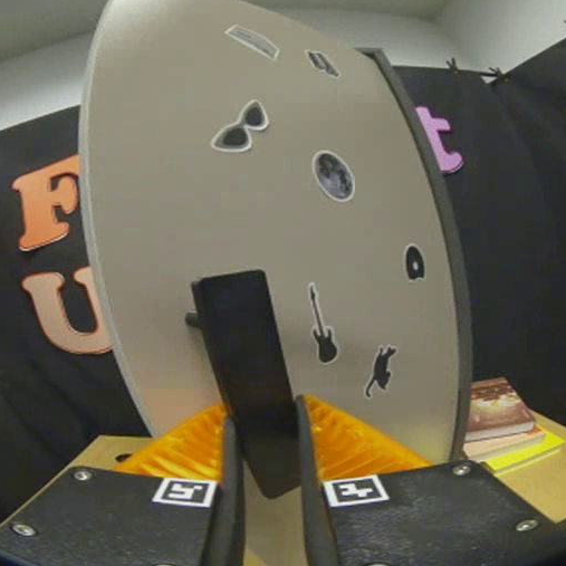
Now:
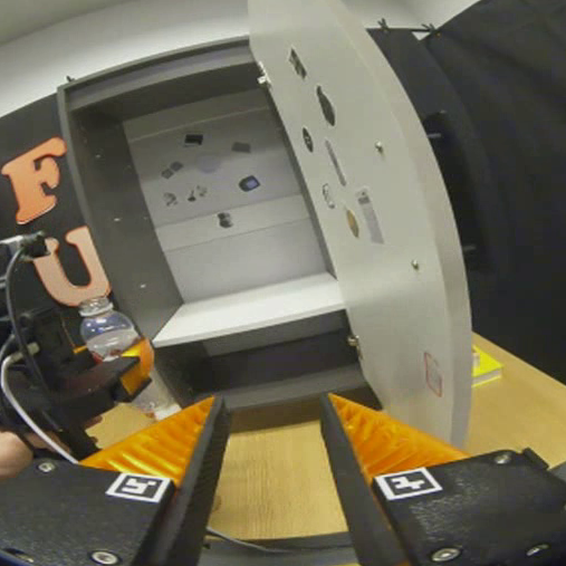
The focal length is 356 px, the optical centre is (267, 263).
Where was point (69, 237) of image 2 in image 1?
[78, 275]
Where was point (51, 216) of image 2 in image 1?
[60, 246]
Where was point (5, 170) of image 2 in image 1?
[16, 184]
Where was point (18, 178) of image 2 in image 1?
[29, 195]
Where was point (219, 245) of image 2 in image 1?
hidden
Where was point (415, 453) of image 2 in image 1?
on the gripper
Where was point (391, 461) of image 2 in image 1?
on the gripper
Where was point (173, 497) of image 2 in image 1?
on the gripper
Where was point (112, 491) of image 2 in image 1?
on the gripper
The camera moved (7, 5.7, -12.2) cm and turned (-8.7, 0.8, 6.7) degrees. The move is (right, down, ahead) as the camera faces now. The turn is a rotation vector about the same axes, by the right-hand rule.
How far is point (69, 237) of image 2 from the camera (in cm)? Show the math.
Same point in image 1: (78, 275)
Lens distortion: too large to triangulate
Estimated depth ≈ 102.9 cm
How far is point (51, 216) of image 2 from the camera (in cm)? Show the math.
Same point in image 1: (60, 246)
Lens distortion: too large to triangulate
Estimated depth ≈ 102.0 cm
